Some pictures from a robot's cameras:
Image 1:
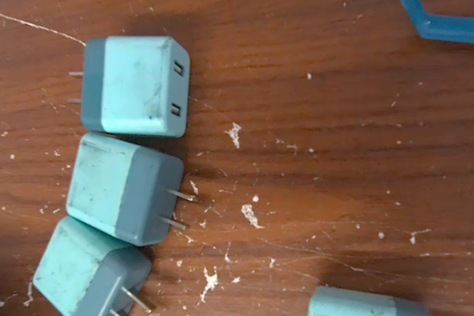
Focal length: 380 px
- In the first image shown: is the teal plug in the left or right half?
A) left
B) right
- A
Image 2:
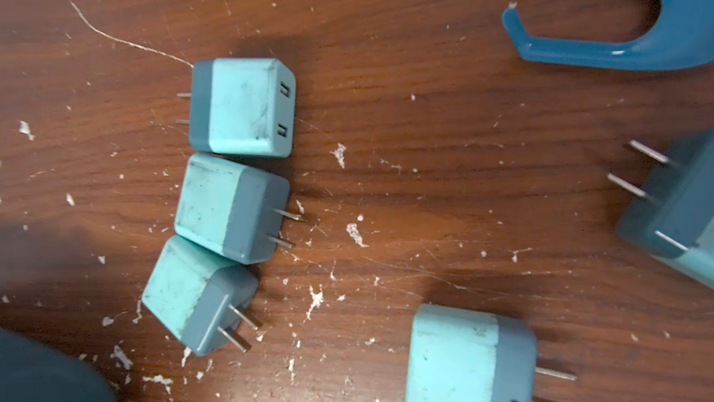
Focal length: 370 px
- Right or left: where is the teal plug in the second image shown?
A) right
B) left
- B
